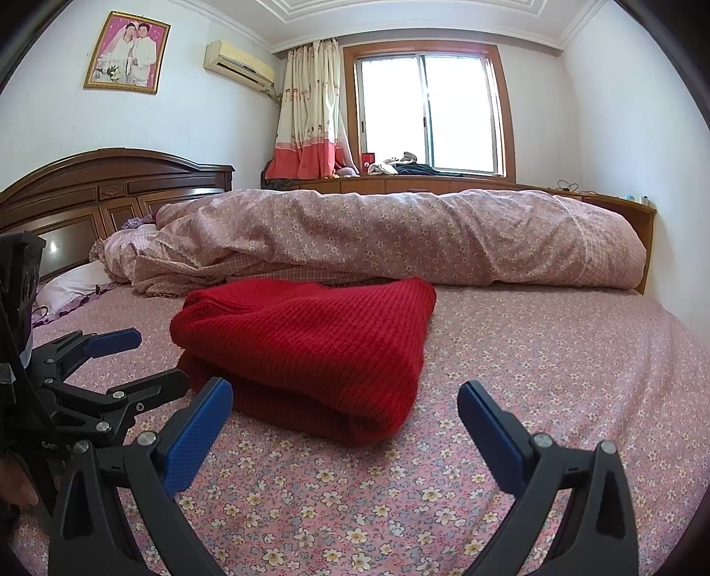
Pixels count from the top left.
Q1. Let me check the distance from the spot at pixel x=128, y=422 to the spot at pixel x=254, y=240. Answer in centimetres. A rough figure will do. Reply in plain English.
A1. Close to 43 centimetres.

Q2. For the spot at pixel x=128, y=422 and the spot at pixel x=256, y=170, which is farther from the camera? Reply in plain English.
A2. That's the spot at pixel x=256, y=170.

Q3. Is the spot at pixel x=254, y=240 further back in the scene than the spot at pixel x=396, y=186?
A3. no

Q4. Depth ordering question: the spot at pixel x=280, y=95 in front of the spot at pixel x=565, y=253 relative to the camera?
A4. no

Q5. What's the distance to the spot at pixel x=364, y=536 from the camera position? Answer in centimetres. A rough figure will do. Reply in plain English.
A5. It's about 11 centimetres away.

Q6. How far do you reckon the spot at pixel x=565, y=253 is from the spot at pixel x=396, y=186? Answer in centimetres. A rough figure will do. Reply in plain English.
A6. Approximately 182 centimetres.

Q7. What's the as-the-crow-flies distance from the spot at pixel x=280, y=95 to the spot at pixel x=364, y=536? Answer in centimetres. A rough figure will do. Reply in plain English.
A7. It comes to 316 centimetres.

